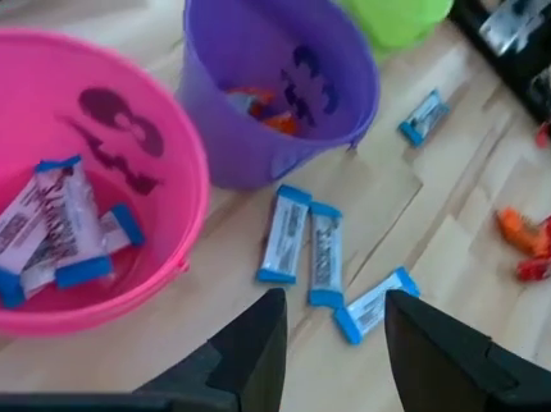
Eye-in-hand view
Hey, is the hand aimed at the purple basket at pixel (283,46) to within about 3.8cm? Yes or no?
No
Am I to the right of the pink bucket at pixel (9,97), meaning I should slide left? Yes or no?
Yes
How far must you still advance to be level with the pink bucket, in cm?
14.1
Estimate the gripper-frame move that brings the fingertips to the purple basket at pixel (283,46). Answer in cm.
2.5 to the left; 8.5 up; 29.0 forward
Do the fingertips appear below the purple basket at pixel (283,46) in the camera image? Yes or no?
Yes
